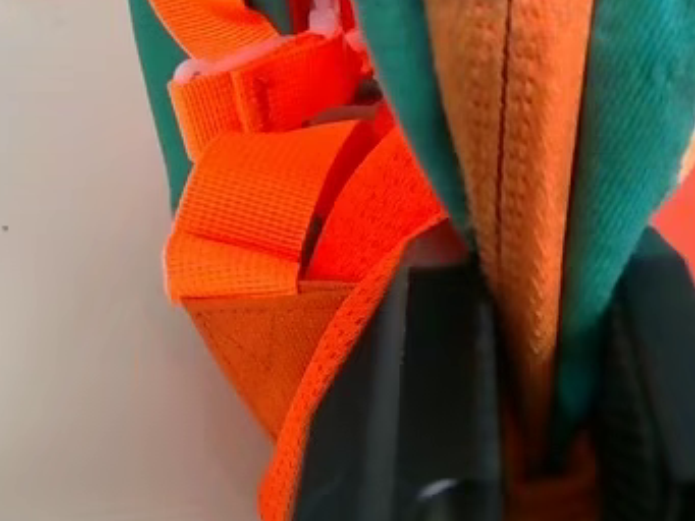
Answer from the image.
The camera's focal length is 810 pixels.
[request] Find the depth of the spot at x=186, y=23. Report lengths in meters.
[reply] 0.174
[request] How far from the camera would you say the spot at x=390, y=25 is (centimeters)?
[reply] 6.6
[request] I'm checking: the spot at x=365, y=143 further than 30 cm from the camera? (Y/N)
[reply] N
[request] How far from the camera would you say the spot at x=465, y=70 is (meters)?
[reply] 0.063
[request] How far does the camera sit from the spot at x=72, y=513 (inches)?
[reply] 7.5
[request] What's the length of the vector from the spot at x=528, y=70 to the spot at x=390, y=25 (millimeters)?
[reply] 13
